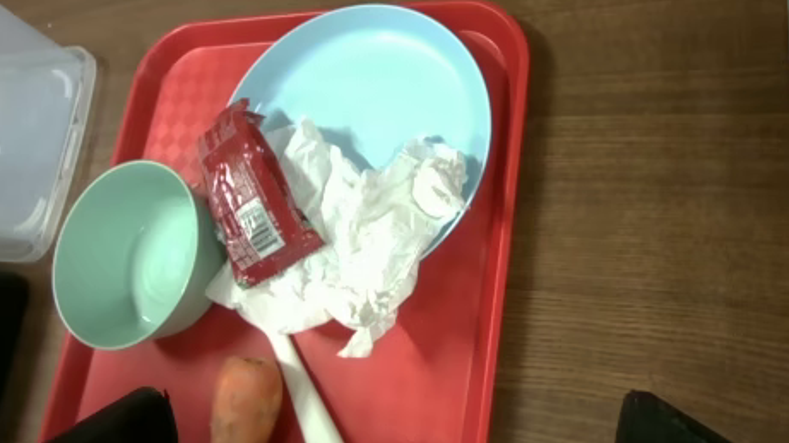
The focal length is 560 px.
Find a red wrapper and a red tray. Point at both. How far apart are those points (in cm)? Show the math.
Red wrapper: at (269, 236), depth ≈ 31.6 cm
Red tray: at (406, 395), depth ≈ 30.4 cm
Offset in the image plane ≈ 11.6 cm
Depth offset = 31.6 − 30.4 = 1.2 cm
Distance = √(offset in the image plane² + depth offset²) = √(11.6² + 1.2²) = 11.7 cm
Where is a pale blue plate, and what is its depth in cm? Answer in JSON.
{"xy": [368, 70], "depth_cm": 36.2}
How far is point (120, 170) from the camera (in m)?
0.365
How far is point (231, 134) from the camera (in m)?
0.335
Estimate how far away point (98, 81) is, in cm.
46.9
